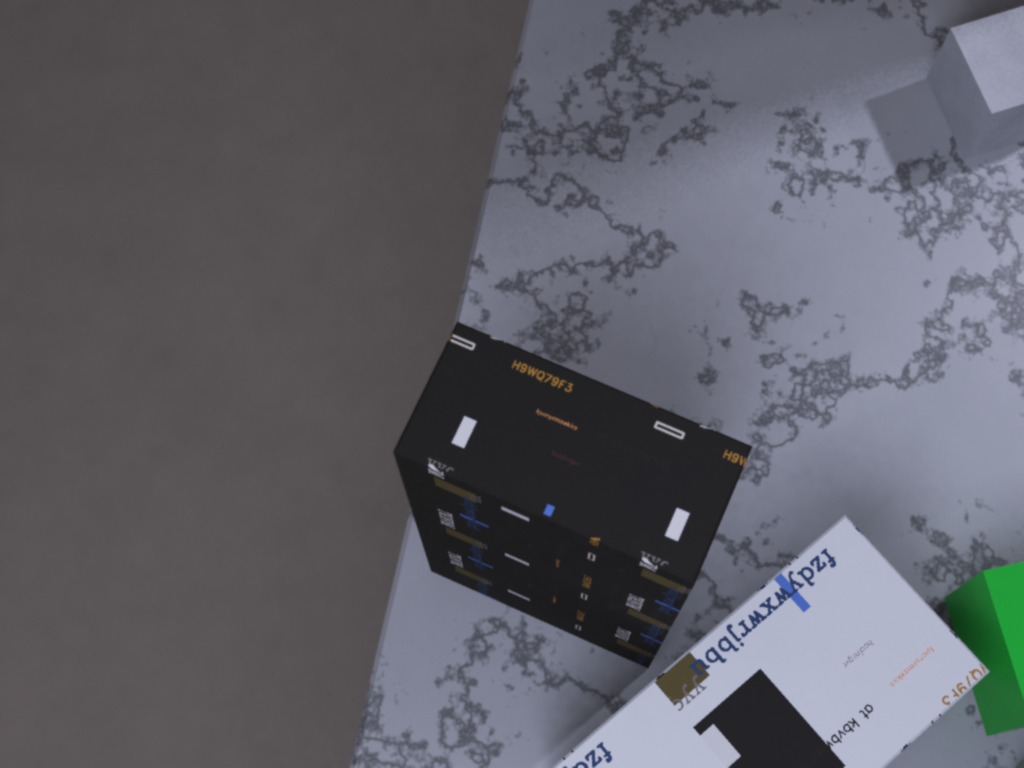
Operator: which one closer to camera, pixel (703,581) or the box @ (563,492)?
Robot: the box @ (563,492)
Operator: which one closer to camera, pixel (289,102) or pixel (655,94)?
Robot: pixel (655,94)
Operator: which one closer to camera, pixel (173,364) or pixel (480,334)?
Robot: pixel (480,334)
Operator: which one closer to camera, pixel (632,622) or pixel (81,635)?
Robot: pixel (632,622)
Operator: What's the distance between pixel (173,364) and the box @ (563,492)?
Robot: 38.1 inches
